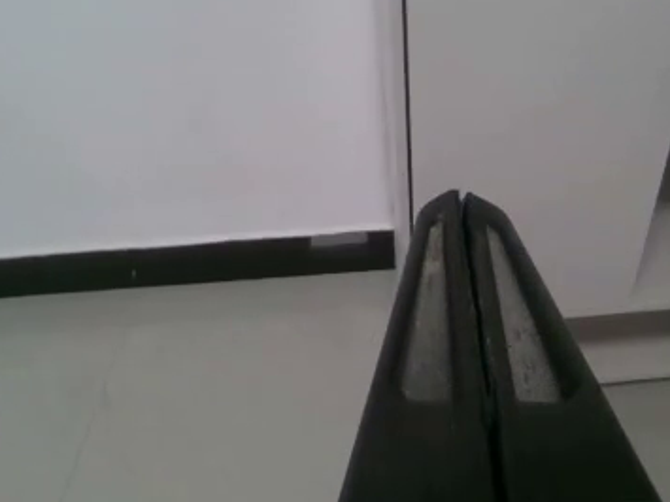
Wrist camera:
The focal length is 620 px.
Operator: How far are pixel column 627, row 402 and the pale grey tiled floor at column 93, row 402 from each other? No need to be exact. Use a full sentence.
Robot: In the real scene, pixel column 627, row 402 and the pale grey tiled floor at column 93, row 402 are separated by 698 mm, point to point.
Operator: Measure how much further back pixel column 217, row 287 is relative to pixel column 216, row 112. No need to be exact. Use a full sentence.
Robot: Measured from the camera, pixel column 217, row 287 sits behind pixel column 216, row 112 by 133 mm.
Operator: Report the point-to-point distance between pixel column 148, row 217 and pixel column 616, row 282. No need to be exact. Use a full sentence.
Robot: The estimated distance from pixel column 616, row 282 to pixel column 148, row 217 is 645 mm.
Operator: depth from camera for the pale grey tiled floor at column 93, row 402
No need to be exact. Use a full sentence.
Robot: From the lens, the pale grey tiled floor at column 93, row 402 is about 850 mm away.
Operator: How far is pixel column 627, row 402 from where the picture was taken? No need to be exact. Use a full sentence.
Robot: The distance between the camera and pixel column 627, row 402 comes out to 756 mm.
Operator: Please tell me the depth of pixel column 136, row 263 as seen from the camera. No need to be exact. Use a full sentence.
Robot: The depth of pixel column 136, row 263 is 952 mm.
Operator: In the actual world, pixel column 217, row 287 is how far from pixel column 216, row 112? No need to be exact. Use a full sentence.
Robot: The distance separating pixel column 217, row 287 and pixel column 216, row 112 is roughly 273 mm.
